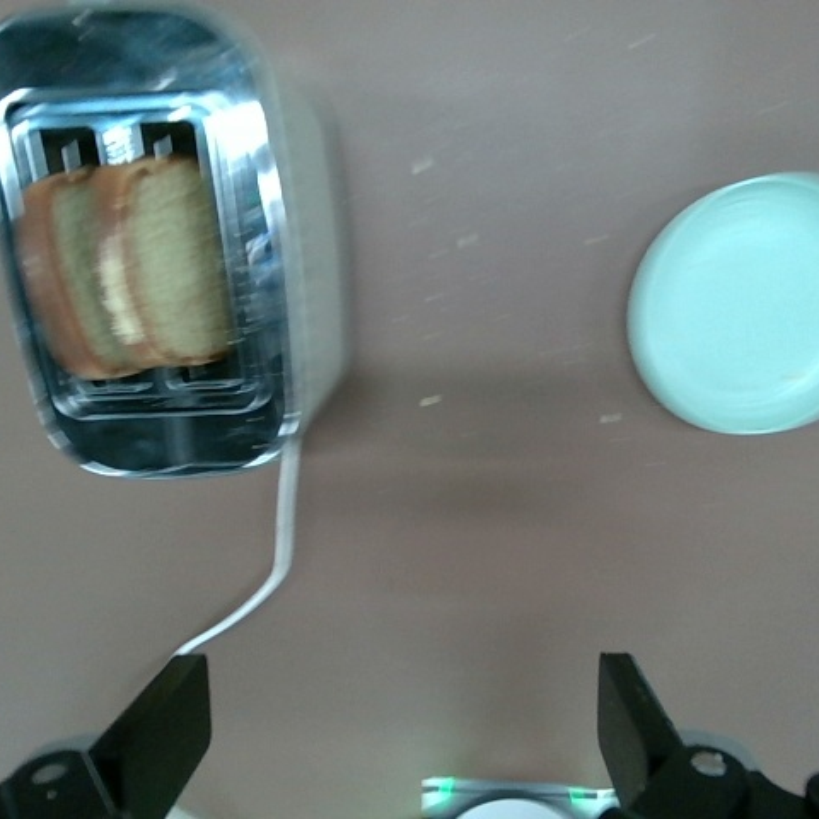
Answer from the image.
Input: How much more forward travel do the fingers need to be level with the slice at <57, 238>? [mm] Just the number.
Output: 157
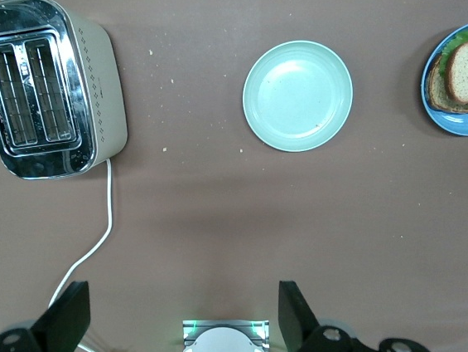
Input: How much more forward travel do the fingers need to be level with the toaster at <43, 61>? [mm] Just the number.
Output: 311
